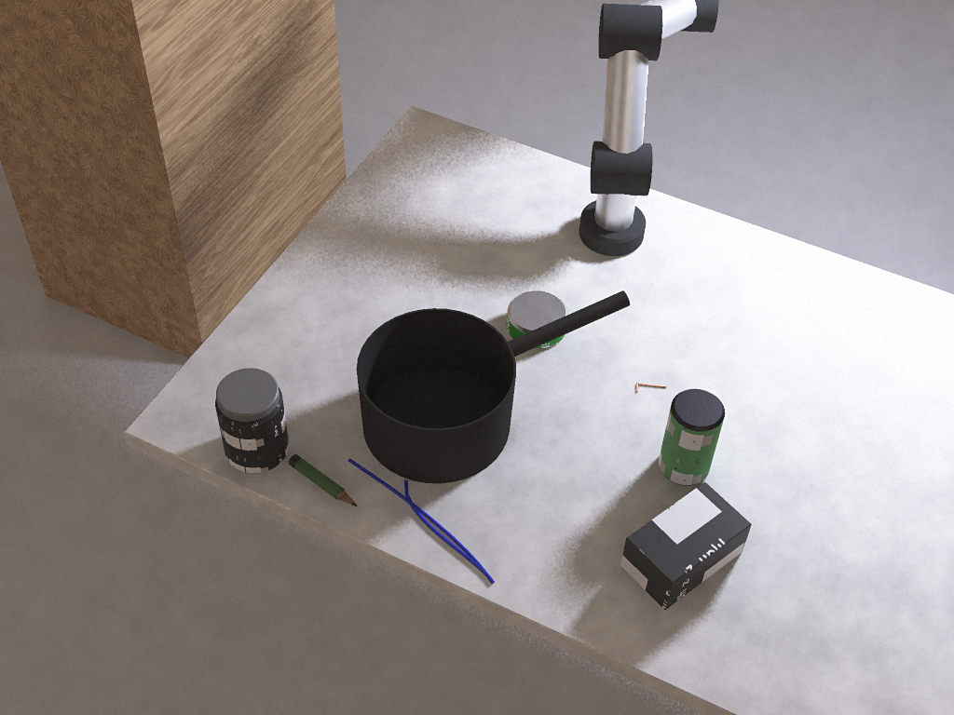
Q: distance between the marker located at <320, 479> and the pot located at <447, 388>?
My estimate is 23 cm.

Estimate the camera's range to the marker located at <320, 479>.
About 161 cm from the camera.

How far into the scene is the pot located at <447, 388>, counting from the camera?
Looks like 172 cm.

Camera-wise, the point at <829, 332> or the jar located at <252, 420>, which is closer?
Closer: the jar located at <252, 420>

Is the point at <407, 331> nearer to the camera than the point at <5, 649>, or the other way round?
The point at <407, 331> is the nearer one.

